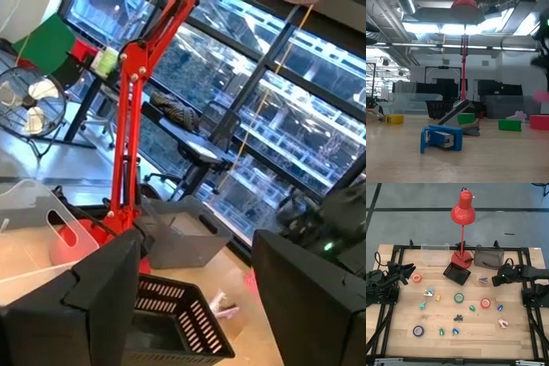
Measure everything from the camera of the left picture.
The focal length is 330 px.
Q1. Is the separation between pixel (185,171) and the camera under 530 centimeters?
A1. yes

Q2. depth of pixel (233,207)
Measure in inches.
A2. 148.6 inches

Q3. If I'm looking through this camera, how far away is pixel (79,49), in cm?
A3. 258.7 centimeters

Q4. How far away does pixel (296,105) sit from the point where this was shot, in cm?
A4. 351.0 centimeters

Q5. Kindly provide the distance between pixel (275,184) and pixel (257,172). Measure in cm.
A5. 22.5 centimeters

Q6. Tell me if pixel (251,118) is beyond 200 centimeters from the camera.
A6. yes

